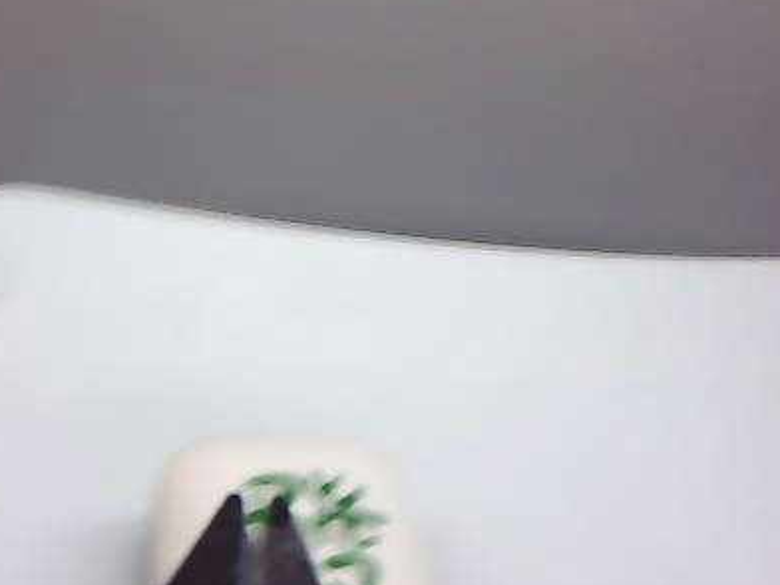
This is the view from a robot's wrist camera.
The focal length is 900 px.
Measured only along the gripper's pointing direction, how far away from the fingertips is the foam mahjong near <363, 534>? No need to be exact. ~13 cm
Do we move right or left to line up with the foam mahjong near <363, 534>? Right
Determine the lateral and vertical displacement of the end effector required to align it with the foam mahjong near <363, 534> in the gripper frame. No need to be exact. 2 cm to the right; 16 cm down
